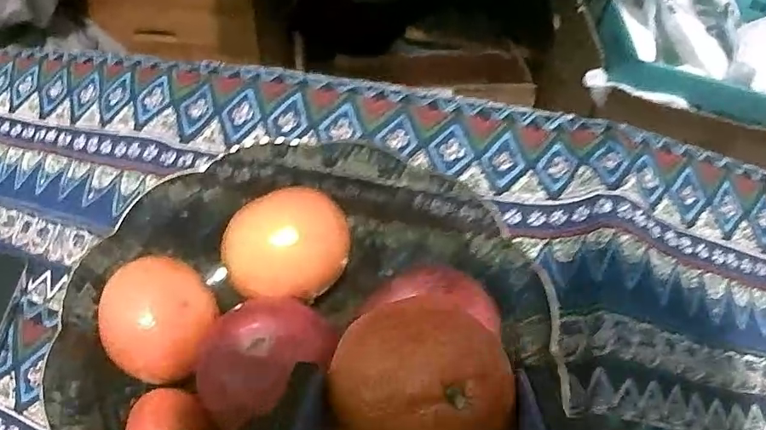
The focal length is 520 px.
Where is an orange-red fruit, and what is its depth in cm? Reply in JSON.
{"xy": [156, 310], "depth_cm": 21.8}
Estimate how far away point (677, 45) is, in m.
0.514
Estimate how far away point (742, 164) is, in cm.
34.2
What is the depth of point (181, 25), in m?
0.731
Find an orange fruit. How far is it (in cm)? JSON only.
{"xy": [284, 244], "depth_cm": 24.0}
